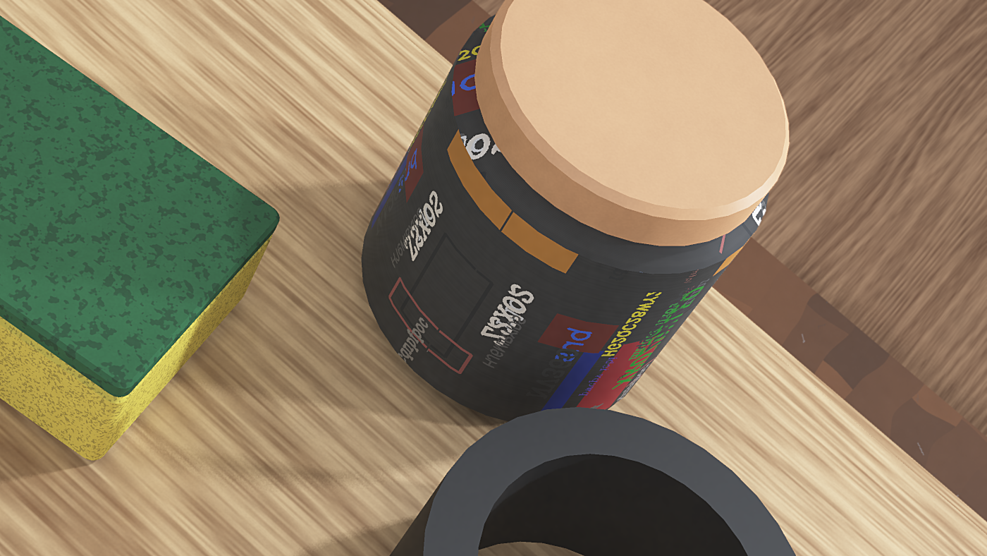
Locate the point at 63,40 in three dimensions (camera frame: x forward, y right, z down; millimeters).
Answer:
(581, -124, -68)

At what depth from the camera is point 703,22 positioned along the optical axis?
20.84 inches

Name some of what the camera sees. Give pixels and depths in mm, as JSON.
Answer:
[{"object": "jar", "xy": [572, 200], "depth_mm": 487}]

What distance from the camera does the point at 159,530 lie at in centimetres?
50.3

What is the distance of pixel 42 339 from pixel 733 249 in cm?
17.3

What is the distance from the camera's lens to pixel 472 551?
0.47 m

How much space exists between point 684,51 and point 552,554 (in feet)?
0.45

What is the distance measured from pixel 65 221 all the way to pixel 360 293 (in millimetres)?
99

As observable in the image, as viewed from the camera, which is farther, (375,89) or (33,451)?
(375,89)

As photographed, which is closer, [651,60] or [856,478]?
[651,60]

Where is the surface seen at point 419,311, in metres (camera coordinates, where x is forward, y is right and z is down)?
(0.538, -0.020, 0.009)

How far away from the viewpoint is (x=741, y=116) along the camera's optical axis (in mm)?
514

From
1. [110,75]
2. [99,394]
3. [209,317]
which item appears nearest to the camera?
[99,394]

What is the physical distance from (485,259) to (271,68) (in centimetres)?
12.8

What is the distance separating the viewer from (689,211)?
1.604 feet

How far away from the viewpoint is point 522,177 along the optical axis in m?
0.49

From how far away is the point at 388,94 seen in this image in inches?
24.20

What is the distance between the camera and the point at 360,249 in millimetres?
577
